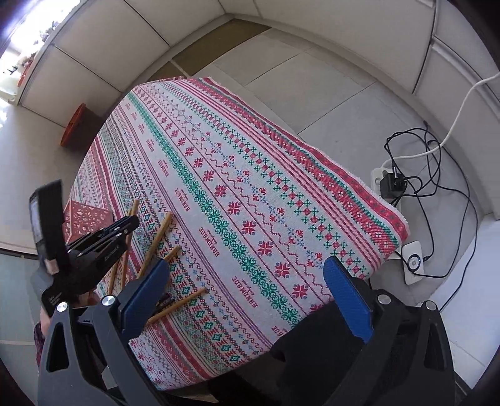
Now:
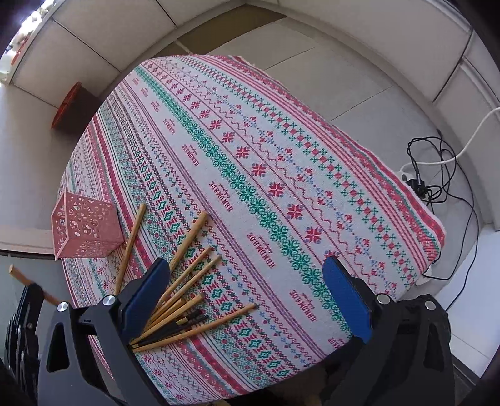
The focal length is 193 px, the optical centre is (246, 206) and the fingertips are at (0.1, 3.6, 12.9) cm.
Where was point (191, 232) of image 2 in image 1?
[161, 229]
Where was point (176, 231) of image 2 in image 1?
[152, 229]
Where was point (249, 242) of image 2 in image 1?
[200, 235]
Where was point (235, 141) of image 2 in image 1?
[194, 154]
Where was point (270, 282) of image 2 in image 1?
[216, 269]
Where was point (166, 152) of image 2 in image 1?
[147, 167]
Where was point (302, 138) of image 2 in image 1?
[242, 145]
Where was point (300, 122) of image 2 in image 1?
[243, 132]
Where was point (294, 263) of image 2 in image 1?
[233, 252]
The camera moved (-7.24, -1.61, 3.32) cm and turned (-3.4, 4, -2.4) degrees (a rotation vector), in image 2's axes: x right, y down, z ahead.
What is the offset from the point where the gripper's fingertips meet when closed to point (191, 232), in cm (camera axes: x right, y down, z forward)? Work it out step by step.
Same point in image 1: (161, 229)
Lens distortion: too large to triangulate
Estimated depth ≈ 19.7 cm
Right of the camera ≈ -5.8 cm
Down from the camera ≈ 2.7 cm
Offset = (right, down, depth) - fingertips = (-5.8, 2.7, 19.7) - (0.1, 3.6, 12.9) = (-5.9, -0.9, 6.8) cm
Would the fingertips close on that exact spot? no
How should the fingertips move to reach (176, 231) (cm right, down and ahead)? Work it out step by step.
Same point in image 1: (152, 229)
Lens distortion: too large to triangulate
Estimated depth ≈ 20.6 cm
Right of the camera ≈ -7.9 cm
Down from the camera ≈ 2.8 cm
Offset = (right, down, depth) - fingertips = (-7.9, 2.8, 20.6) - (0.1, 3.6, 12.9) = (-8.0, -0.8, 7.7) cm
Would the fingertips close on that exact spot? no
